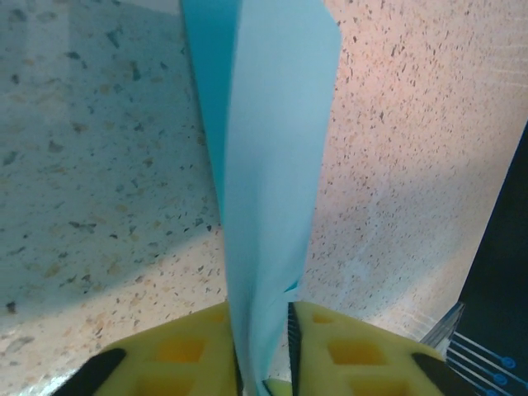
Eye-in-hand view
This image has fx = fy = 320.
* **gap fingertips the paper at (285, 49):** 3.5 inches
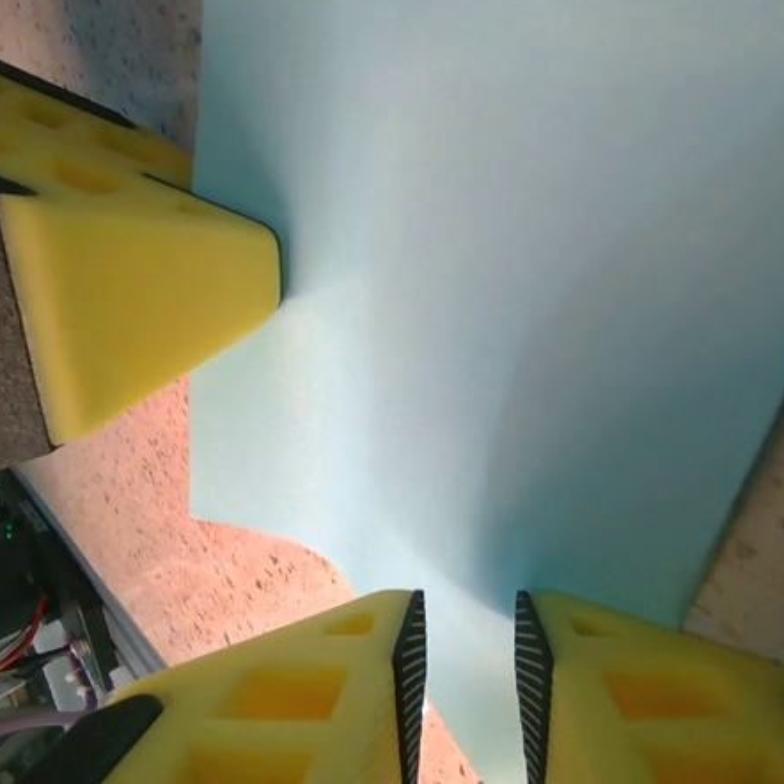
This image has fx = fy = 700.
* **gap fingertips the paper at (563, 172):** 2.3 inches
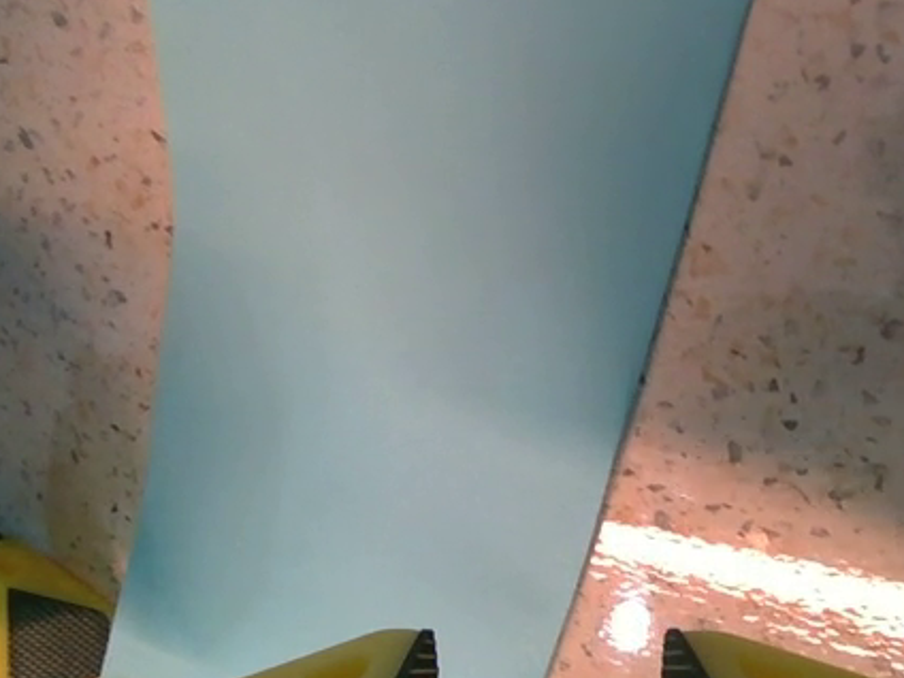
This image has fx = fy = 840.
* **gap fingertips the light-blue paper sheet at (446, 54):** 3.5 inches
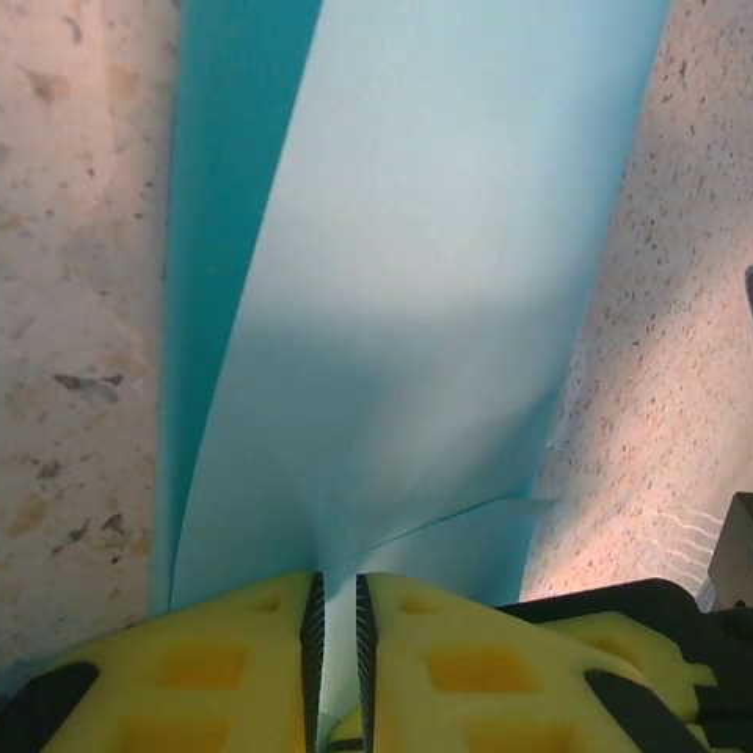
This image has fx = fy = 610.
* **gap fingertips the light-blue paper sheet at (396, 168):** 2.5 inches
